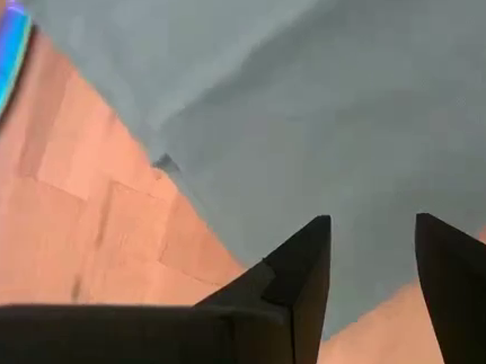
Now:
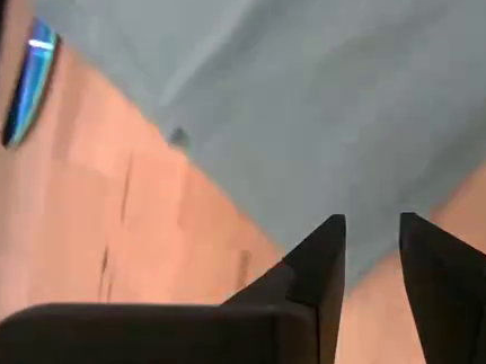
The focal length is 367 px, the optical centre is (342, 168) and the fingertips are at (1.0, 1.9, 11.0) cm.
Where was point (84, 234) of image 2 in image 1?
[52, 258]
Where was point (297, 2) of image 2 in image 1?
[302, 51]
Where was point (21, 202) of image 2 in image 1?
out of view
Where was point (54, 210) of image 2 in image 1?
[18, 227]
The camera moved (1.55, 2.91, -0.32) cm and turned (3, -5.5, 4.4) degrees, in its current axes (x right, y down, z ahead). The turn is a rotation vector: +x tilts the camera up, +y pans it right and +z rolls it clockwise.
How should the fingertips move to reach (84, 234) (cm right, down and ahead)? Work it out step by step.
In image 1: (52, 258)
Lens distortion: small
With the camera's turn undone = (52, 258) rotated by (-3, 5.5, -4.4) degrees = (109, 292)
Disparity in y = 292 - 234 = 58 px
Pixels from centre = 292 - 168 = 124 px
Depth = (focal length * move down - pixels from centre * move ahead) / disparity = (367 * 2.91 - 124 * (-0.32)) / 58 = (1067.97 - (-39.68)) / 58 = 1107.65 / 58 = 19.1 cm
Right of the camera ≈ -13.7 cm
Down from the camera ≈ 3.5 cm
Offset = (right, down, depth) - fingertips = (-13.7, 3.5, 19.1) - (1.0, 1.9, 11.0) = (-14.7, 1.6, 8.1) cm
If I closed now, would that point be between the fingertips? no
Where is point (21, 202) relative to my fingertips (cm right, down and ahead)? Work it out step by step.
In image 1: out of view, so can't triangulate
Estimated depth ≈ 20.8 cm
Right of the camera ≈ -18.5 cm
Down from the camera ≈ 2.0 cm
Offset = (right, down, depth) - fingertips = (-18.5, 2.0, 20.8) - (1.0, 1.9, 11.0) = (-19.5, 0.1, 9.8) cm
If I closed now, would that point be between the fingertips? no
